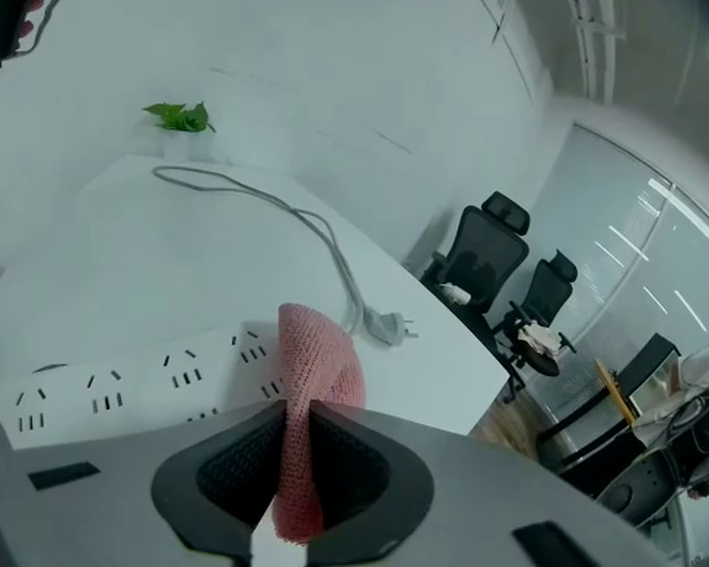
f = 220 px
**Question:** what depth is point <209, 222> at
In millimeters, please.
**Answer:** 284 mm

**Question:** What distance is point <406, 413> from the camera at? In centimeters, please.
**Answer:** 17.9 cm

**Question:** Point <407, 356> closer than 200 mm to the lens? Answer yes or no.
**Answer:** no

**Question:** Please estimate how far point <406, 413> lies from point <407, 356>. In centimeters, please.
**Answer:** 7.2 cm

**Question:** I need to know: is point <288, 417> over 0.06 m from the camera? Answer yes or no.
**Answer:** yes

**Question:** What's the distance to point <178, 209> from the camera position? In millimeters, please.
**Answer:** 278 mm

